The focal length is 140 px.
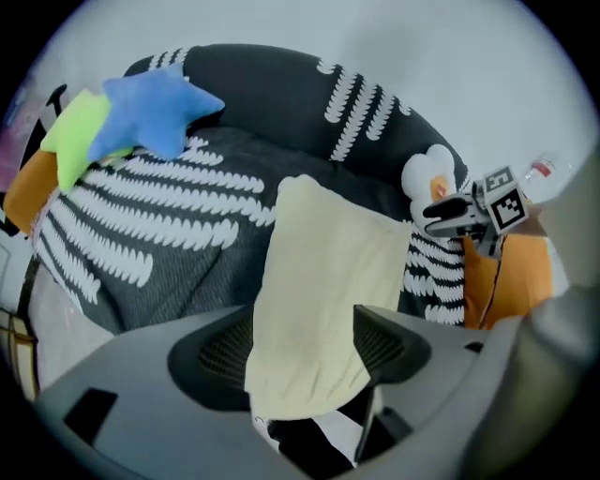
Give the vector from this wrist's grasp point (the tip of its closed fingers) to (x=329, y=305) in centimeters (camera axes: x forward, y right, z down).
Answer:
(8.2, 3.0, 4.0)

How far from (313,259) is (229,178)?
0.731 ft

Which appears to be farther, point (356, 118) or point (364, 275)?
point (356, 118)

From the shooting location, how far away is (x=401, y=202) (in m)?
0.395

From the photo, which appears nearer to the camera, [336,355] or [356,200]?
[336,355]

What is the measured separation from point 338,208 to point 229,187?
0.212 meters

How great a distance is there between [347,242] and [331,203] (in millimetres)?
82

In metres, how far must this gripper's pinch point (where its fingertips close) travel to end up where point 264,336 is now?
0.094

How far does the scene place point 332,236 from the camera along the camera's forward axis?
0.772 ft

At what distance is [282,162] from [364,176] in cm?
26.9

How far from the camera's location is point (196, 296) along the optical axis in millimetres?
142

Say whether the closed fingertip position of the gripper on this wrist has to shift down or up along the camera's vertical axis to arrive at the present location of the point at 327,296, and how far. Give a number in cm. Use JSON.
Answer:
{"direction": "down", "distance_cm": 2.9}

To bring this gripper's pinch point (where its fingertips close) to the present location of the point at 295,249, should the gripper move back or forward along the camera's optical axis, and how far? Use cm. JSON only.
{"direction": "forward", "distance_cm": 9.7}

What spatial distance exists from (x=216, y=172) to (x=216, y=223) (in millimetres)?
132

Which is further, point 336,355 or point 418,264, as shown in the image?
point 418,264

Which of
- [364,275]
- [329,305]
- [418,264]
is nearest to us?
[329,305]

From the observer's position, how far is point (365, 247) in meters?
0.246

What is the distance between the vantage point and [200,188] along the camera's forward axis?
0.712ft

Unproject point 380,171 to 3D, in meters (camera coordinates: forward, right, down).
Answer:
(0.417, 0.261, -0.235)

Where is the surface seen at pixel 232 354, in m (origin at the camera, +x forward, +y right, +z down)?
(0.061, -0.039, 0.063)

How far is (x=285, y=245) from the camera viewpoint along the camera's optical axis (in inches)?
8.06

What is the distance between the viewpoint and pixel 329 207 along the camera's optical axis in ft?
0.852

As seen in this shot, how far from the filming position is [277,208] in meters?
0.232

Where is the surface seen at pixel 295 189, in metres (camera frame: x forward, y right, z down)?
(0.256, -0.014, -0.095)

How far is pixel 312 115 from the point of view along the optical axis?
0.321 m

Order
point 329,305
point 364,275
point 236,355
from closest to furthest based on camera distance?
point 236,355 → point 329,305 → point 364,275

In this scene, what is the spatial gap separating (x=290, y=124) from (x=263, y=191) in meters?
0.259
